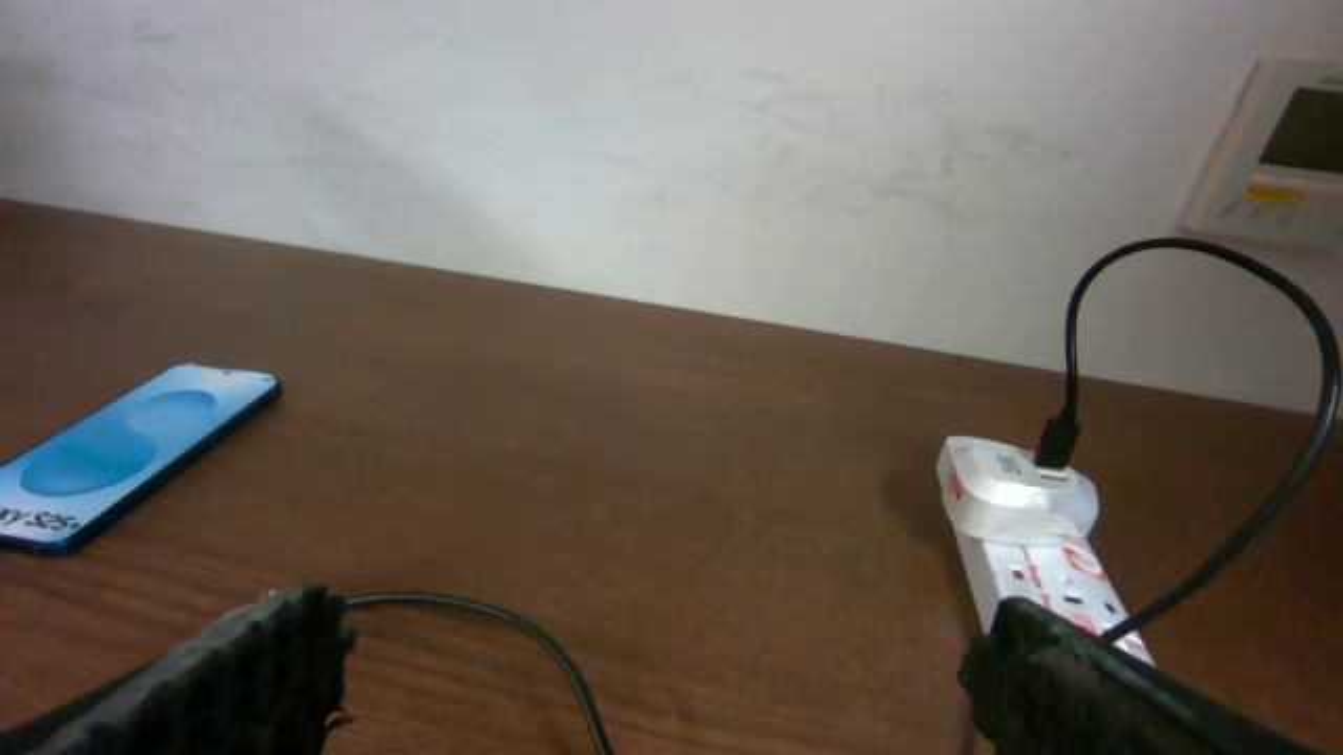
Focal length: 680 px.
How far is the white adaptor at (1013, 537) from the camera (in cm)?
32.8
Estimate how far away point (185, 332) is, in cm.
49.2
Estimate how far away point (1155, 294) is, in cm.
56.2
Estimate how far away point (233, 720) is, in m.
0.074
